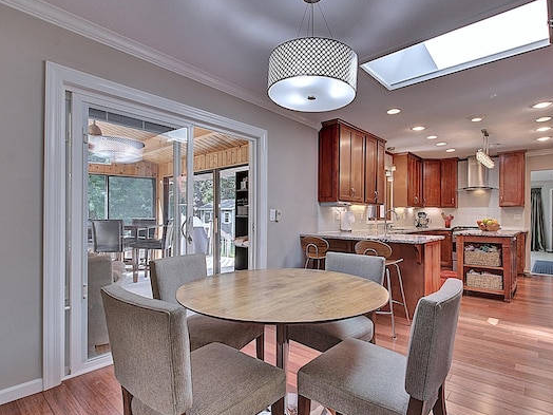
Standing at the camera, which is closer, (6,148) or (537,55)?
(6,148)

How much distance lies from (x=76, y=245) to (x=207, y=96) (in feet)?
5.42

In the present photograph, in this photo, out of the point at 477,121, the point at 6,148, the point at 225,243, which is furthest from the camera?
the point at 225,243

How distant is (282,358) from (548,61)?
2.98 metres

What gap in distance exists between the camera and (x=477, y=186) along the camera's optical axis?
6.27 meters

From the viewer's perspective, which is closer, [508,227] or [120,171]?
[120,171]

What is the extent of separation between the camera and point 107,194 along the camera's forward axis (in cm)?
244

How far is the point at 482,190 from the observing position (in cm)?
647

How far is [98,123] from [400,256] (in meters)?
3.17

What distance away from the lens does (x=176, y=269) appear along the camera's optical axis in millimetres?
2093

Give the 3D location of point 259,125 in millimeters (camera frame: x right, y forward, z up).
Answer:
(-185, 3502, 895)

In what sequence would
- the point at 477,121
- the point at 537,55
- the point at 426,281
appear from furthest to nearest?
the point at 477,121 > the point at 426,281 > the point at 537,55

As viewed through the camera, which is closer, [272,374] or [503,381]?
[272,374]

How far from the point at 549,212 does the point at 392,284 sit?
9.59m

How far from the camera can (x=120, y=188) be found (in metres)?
2.53

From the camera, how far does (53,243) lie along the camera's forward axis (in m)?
2.07

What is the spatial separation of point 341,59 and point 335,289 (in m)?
1.15

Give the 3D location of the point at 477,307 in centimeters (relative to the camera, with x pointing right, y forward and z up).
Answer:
(243, 386, -121)

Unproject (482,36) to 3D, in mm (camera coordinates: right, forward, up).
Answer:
(1628, 2482, 1349)

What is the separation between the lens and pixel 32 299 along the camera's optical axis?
2.03m

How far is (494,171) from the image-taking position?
20.8ft

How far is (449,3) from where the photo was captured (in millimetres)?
1838

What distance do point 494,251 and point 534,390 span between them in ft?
8.40
